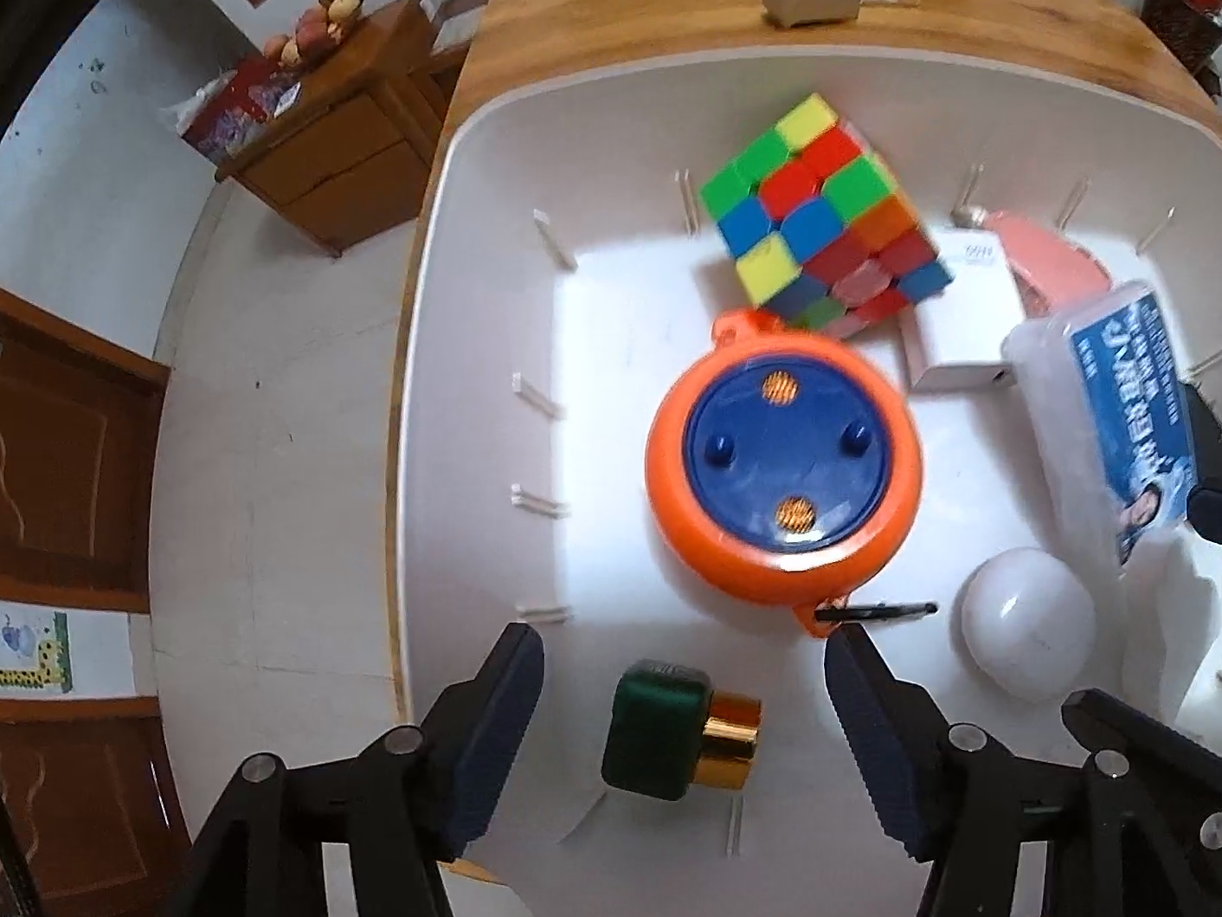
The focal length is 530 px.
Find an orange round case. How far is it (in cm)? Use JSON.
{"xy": [784, 472], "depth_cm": 12.9}
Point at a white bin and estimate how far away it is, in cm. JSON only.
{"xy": [471, 281], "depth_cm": 13.9}
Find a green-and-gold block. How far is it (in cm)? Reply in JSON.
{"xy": [678, 741], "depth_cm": 13.5}
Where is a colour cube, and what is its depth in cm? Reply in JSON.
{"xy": [821, 221], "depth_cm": 12.6}
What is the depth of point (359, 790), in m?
0.061
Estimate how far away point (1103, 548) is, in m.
0.131
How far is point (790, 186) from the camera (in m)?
0.133
